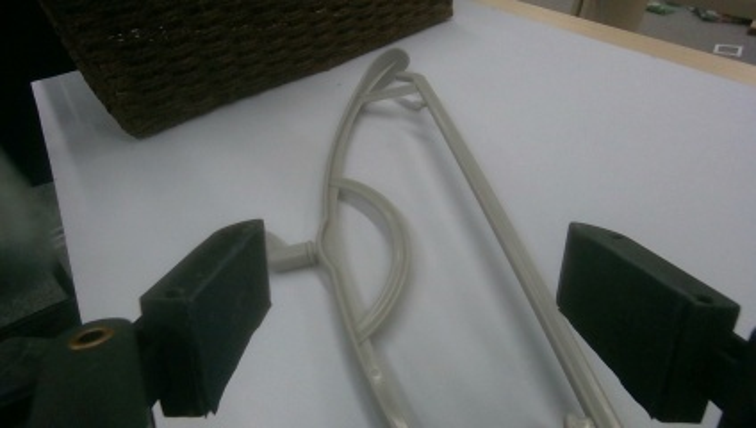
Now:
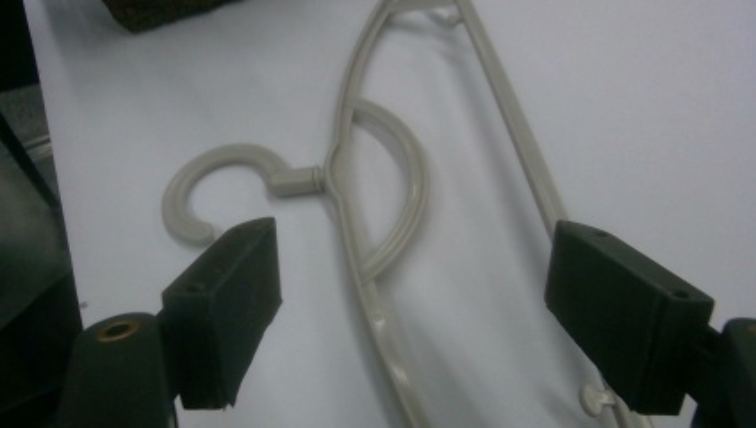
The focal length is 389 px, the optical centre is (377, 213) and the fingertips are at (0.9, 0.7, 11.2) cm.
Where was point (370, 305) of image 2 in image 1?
[367, 362]
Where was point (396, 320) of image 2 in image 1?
[392, 375]
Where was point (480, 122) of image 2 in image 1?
[451, 189]
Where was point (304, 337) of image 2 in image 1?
[308, 400]
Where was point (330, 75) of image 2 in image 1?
[315, 160]
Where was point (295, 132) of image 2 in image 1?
[287, 213]
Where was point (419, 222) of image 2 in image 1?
[406, 282]
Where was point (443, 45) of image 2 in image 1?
[412, 125]
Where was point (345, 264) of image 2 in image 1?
[341, 327]
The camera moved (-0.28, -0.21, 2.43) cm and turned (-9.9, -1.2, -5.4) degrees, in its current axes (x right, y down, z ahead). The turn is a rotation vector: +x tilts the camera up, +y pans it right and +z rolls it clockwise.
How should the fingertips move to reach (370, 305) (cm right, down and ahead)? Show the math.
In image 1: (367, 362)
Lens distortion: small
Corrected for the turn = (367, 362) rotated by (9.9, 1.2, 5.4) degrees = (365, 288)
Shift in y = 288 - 305 = -17 px
Pixels from centre = 288 - 213 = 75 px
Depth = (focal length * move down - pixels from centre * move ahead) / shift = (389 * (-0.21) - 75 * 2.43) / (-17) = (-81.69 - 182.25) / (-17) = -263.94 / (-17) = 15.5 cm
Right of the camera = (x - centre x) * depth / focal length = (370 - 377) * 15.5 / 389 = -0.3 cm
Down from the camera = (y - centre y) * depth / focal length = (305 - 213) * 15.5 / 389 = 3.7 cm
From the fingertips = (right, down, depth) - fingertips = (-0.3, 3.7, 15.5) - (0.9, 0.7, 11.2) = (-1.2, 3.0, 4.3) cm
Would the fingertips close on that exact spot? no
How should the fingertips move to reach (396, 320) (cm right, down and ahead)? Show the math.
In image 1: (392, 375)
Lens distortion: small
Corrected for the turn = (392, 375) rotated by (9.9, 1.2, 5.4) degrees = (388, 302)
Shift in y = 302 - 320 = -18 px
Pixels from centre = 302 - 213 = 89 px
Depth = (focal length * move down - pixels from centre * move ahead) / shift = (389 * (-0.21) - 89 * 2.43) / (-18) = (-81.69 - 216.27) / (-18) = -297.96 / (-18) = 16.6 cm
Right of the camera = (x - centre x) * depth / focal length = (396 - 377) * 16.6 / 389 = 0.8 cm
Down from the camera = (y - centre y) * depth / focal length = (320 - 213) * 16.6 / 389 = 4.6 cm
From the fingertips = (right, down, depth) - fingertips = (0.8, 4.6, 16.6) - (0.9, 0.7, 11.2) = (-0.1, 3.9, 5.4) cm
Would the fingertips close on that exact spot? no
